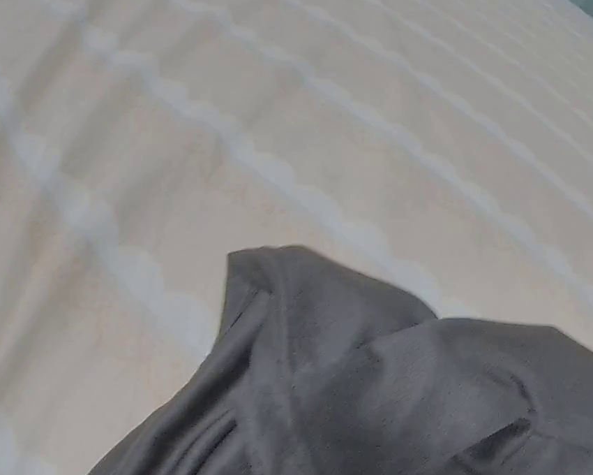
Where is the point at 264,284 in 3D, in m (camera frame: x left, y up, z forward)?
(0.012, -0.017, 0.136)

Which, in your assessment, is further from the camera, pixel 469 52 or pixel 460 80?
pixel 469 52

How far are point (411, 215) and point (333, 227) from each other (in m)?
0.041

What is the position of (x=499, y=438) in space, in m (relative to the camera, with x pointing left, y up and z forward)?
(-0.073, -0.074, 0.106)

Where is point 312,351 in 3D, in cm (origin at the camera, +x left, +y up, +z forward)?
(-0.4, -3.7, 11.7)

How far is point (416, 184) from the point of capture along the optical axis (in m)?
0.190

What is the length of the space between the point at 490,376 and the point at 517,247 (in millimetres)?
90

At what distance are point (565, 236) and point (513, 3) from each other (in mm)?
521

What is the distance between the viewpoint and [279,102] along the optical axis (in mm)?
216

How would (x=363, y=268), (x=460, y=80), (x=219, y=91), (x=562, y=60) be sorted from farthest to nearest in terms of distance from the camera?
(x=562, y=60) → (x=460, y=80) → (x=219, y=91) → (x=363, y=268)

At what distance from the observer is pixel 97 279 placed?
0.467ft

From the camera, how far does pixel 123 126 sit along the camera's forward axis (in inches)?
7.56

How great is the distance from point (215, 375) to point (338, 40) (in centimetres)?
25.3

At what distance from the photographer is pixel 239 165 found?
0.601ft

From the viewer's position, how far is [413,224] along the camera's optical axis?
0.173m

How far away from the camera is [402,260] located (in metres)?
0.159

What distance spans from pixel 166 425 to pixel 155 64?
0.207 metres

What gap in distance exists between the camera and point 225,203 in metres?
0.169

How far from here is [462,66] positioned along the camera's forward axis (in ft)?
0.945

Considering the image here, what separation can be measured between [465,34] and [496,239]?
0.277 meters

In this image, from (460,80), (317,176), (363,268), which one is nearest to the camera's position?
(363,268)

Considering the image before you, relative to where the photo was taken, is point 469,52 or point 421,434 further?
point 469,52

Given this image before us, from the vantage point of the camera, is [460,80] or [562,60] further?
[562,60]
